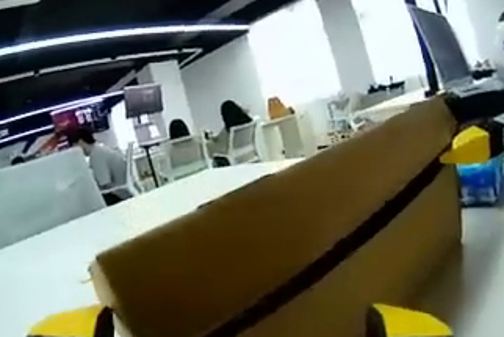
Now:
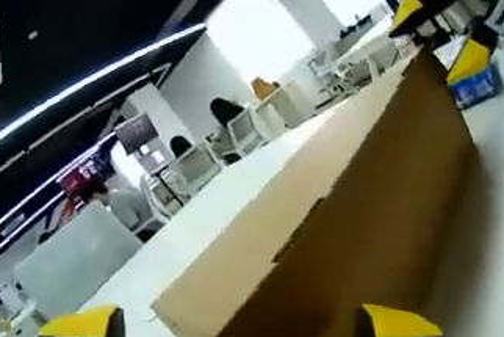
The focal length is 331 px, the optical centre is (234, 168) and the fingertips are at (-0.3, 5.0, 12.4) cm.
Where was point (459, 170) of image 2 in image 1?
[441, 257]
